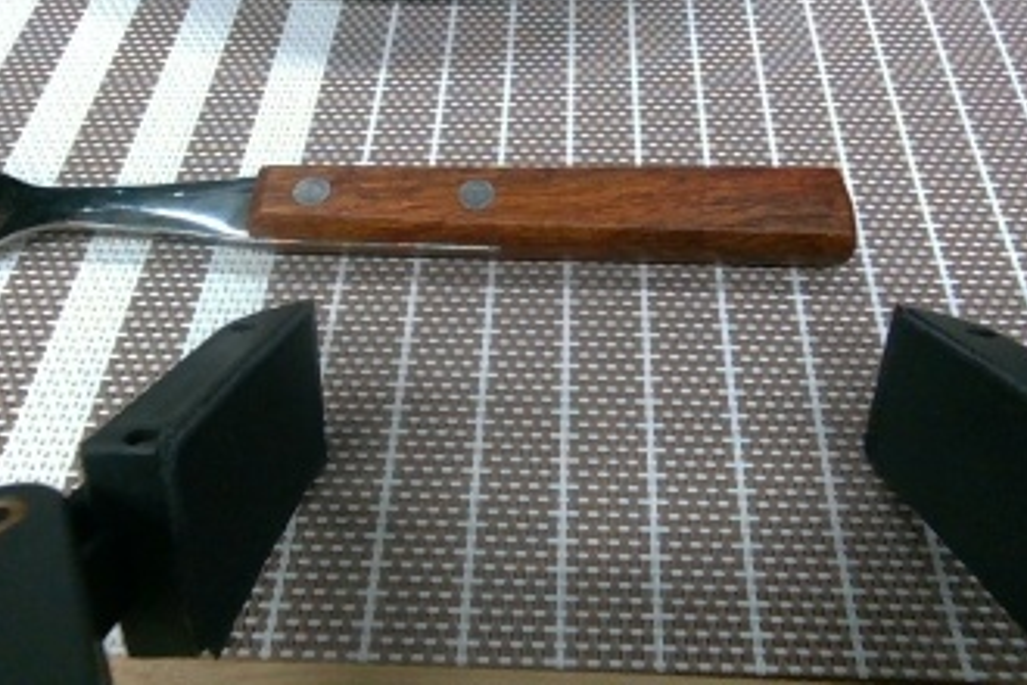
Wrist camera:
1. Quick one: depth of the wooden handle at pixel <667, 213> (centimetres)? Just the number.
10.7
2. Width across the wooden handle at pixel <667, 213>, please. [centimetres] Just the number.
1.4
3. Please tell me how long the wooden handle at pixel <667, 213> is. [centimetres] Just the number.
9.5
